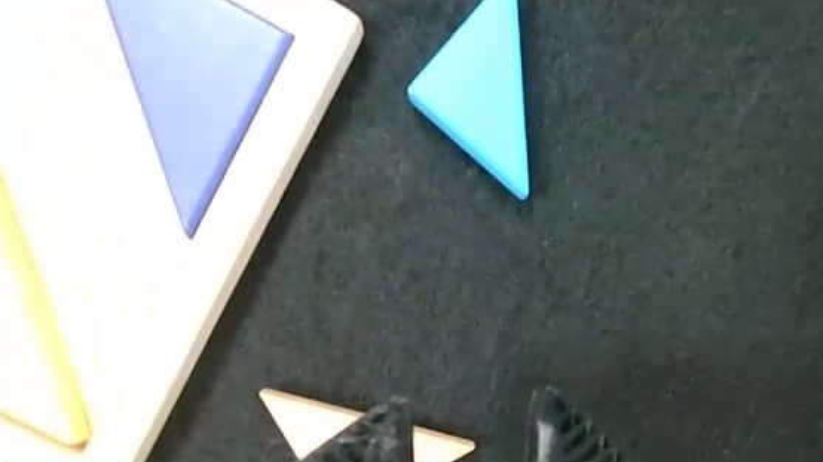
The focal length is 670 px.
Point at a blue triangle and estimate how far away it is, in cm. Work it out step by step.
Position in the image: (468, 89)
Opposite edges: (411, 99), (522, 91)
Size in pixels = √((522 - 411)² + (99 - 91)²) = 111 px
Physical size ≈ 2.4 cm
Distance from the camera = focal length · physical size / size in pixels = 670 · 2.4 / 111 = 14.5 cm
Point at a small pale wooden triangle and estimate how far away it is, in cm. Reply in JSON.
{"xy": [306, 422], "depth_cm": 15.1}
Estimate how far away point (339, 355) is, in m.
0.154
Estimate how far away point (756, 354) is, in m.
0.158
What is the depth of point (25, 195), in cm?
14.3
